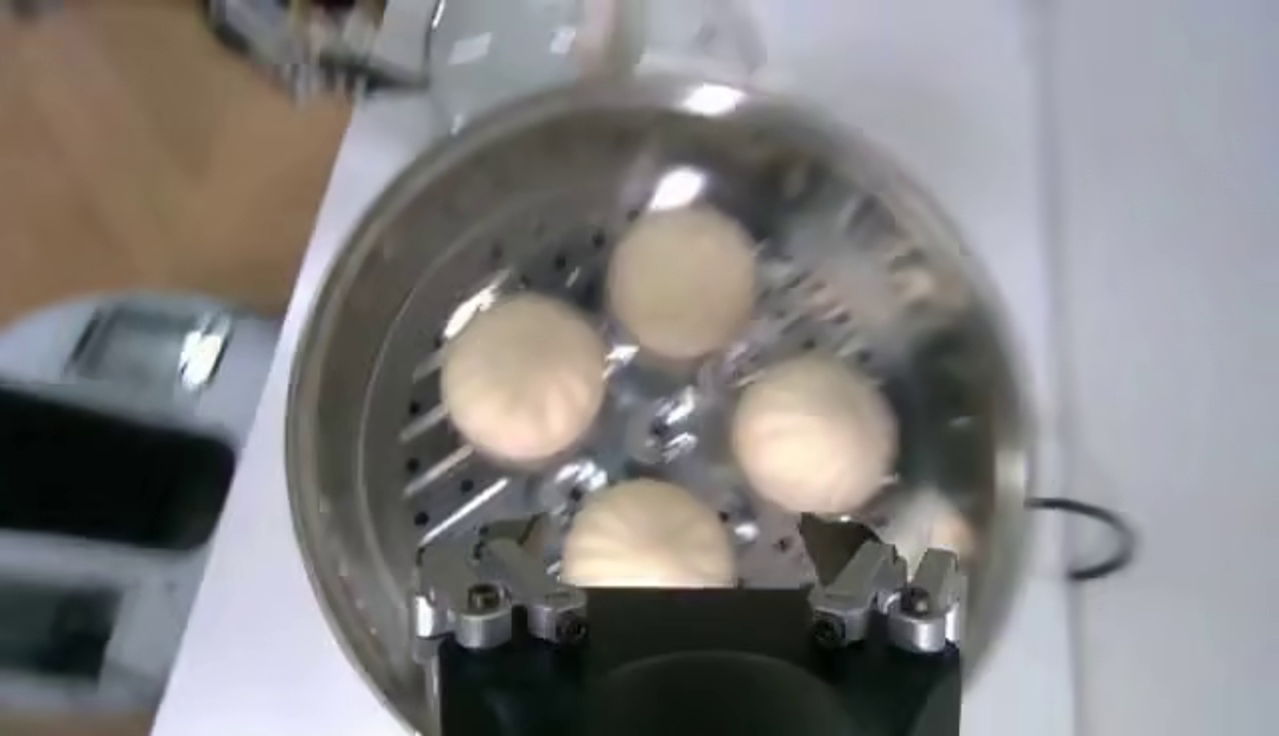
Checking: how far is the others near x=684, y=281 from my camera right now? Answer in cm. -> ~30.8 cm.
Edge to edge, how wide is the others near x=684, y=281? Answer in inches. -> ~2.8 in.
